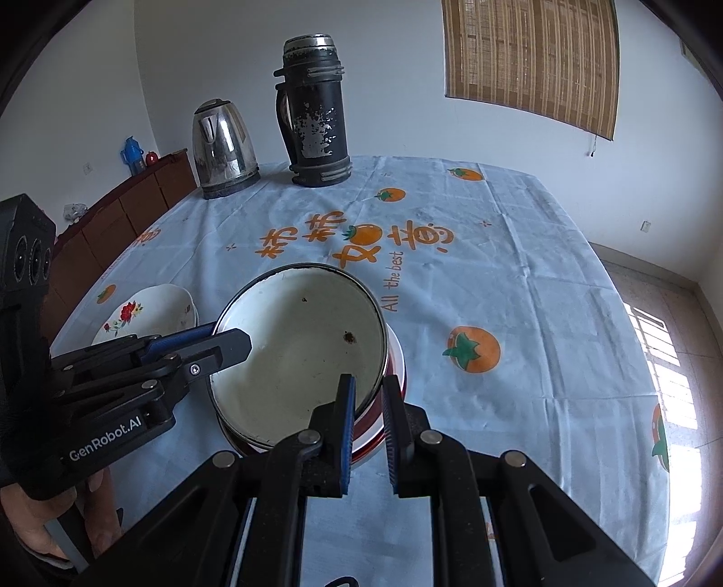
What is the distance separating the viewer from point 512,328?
0.840 feet

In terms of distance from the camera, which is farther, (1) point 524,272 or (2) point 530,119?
(2) point 530,119

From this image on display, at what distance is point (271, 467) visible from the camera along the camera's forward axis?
64 millimetres

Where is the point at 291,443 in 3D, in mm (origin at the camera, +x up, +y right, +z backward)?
(-40, -22, -75)

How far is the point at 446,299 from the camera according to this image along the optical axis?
0.29m

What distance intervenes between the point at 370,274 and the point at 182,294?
218mm

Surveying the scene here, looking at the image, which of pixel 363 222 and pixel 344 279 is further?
pixel 363 222

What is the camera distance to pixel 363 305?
156 mm

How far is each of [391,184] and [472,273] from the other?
11.62 inches

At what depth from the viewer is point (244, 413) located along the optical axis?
0.480ft

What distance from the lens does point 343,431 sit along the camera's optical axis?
0.268 ft

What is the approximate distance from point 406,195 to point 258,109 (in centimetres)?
180.0

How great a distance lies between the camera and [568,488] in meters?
0.14

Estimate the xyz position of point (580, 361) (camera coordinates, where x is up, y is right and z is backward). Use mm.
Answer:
(-52, 222, -219)

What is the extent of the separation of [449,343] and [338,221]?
26.3 centimetres

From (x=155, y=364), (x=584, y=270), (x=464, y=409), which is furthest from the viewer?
(x=584, y=270)

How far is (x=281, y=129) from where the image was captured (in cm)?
47.9
